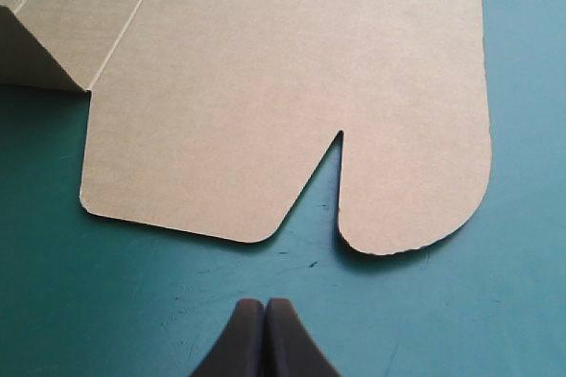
Where along the depth axis is the notch at [340, 134], counting from the camera?
1) 16.8 cm
2) 29.6 cm
3) 9.6 cm
Answer: 2
In the wrist camera's image, what's the vertical gap between the notch at [340, 134] and the gripper's pointing direction (cm)?
Answer: Up by 1.1 cm.
do i go right to grab the notch at [340, 134]?
1) No
2) Yes
Answer: 2
